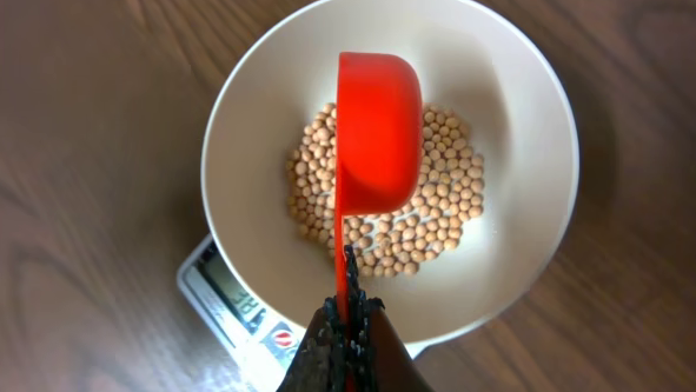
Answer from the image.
From the viewpoint of this photo, point (148, 81) is 0.32 metres away.
Point (2, 312) sits 0.31 metres from the camera.
Point (127, 140) is at a depth of 0.32 metres.
Relative to the camera, point (602, 153) sits at a depth of 0.25 metres.
The range from the camera to point (247, 358) is 0.26 metres.
Point (608, 55) appears at a camera distance of 0.26 metres.
The Euclidean distance from point (2, 312) to point (602, 153) measures 0.48 metres.
Measured from the camera, point (176, 246) is 0.29 metres away.
